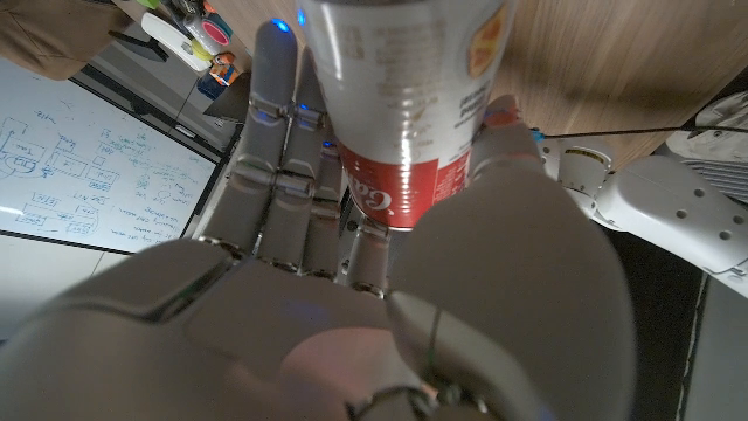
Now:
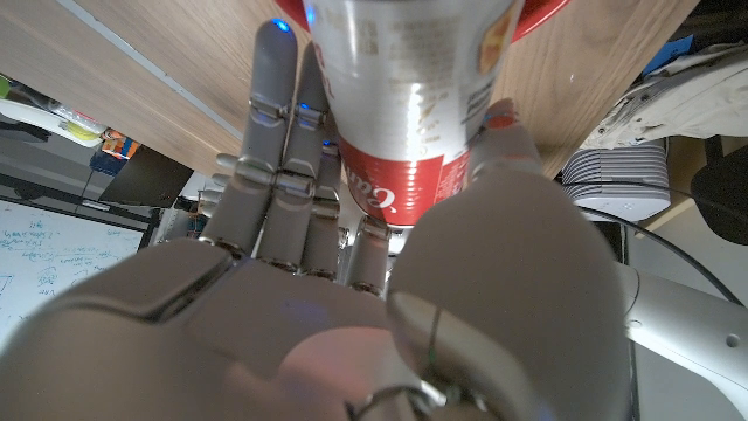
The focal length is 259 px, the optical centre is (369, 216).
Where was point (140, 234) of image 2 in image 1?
[213, 165]
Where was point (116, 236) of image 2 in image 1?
[195, 162]
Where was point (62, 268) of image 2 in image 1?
[153, 178]
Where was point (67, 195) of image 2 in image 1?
[166, 117]
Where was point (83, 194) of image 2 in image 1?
[177, 119]
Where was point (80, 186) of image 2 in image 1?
[174, 112]
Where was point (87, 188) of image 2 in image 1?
[179, 115]
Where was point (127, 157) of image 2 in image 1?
[228, 83]
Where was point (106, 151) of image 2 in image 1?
[213, 75]
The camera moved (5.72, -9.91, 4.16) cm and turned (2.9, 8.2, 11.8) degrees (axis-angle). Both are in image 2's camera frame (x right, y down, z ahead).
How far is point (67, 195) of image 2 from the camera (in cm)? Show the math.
Same point in image 1: (166, 117)
Lens distortion: small, but non-square pixels can throw off triangulation
Depth ≈ 143.4 cm
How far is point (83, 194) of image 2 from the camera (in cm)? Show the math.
Same point in image 1: (177, 119)
Lens distortion: small, but non-square pixels can throw off triangulation
Depth ≈ 164.6 cm
